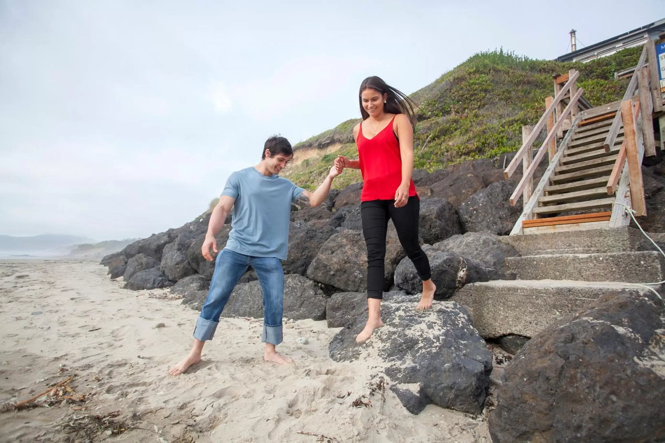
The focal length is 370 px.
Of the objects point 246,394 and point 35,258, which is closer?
point 246,394

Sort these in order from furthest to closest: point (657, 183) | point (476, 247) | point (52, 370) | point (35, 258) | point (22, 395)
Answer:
1. point (35, 258)
2. point (657, 183)
3. point (476, 247)
4. point (52, 370)
5. point (22, 395)

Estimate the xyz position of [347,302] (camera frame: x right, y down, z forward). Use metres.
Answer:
(0.17, 0.88, 4.04)

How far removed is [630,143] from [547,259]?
2348mm

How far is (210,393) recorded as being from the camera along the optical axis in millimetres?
2186

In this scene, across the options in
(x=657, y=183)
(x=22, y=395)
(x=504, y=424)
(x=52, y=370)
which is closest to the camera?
(x=504, y=424)

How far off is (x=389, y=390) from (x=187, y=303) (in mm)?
4455

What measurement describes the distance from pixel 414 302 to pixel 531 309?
34.1 inches

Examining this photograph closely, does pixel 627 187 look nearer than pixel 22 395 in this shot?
No

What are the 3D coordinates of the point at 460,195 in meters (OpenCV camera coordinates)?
(2.36, -0.48, 6.80)

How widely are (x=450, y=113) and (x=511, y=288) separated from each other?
14.1 meters

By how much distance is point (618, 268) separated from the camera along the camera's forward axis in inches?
116

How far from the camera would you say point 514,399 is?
1724mm

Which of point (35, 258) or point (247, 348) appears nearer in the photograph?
point (247, 348)

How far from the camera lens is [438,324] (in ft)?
8.59

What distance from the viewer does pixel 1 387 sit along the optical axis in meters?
2.24

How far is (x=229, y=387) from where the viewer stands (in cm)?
225

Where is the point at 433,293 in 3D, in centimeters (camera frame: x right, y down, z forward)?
(81, 58, 296)

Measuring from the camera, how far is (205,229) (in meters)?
11.9

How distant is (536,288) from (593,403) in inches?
54.1

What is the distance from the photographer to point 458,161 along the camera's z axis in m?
11.4

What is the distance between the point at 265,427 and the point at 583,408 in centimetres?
142

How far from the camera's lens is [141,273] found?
8.30 m
